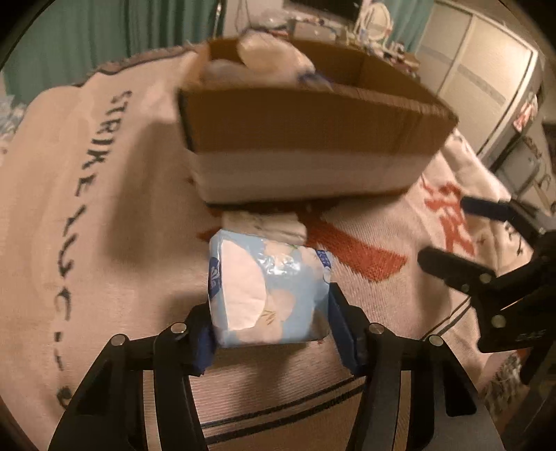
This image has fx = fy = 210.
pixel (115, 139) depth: 0.215 m
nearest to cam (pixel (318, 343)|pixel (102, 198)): pixel (318, 343)
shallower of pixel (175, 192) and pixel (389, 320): pixel (389, 320)
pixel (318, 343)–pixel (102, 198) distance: 0.240 m
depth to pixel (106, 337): 0.105 m
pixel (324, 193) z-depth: 0.164 m
